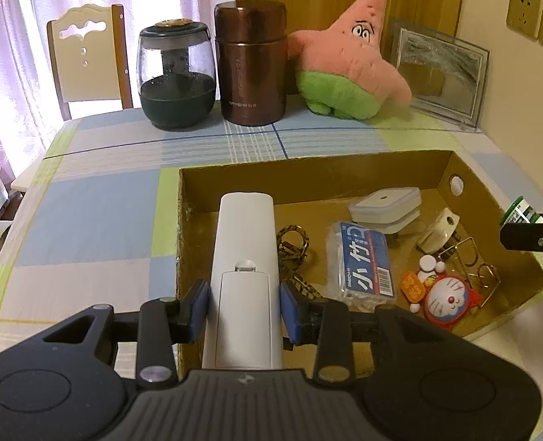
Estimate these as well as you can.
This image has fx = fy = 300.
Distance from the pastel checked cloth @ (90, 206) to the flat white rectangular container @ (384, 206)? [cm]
33.6
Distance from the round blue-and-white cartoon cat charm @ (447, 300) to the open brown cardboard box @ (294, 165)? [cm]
20.0
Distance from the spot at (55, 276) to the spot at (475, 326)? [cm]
43.7
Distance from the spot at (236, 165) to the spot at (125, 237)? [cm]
14.4
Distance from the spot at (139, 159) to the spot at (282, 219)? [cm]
22.7
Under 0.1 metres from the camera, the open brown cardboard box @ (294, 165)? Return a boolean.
false
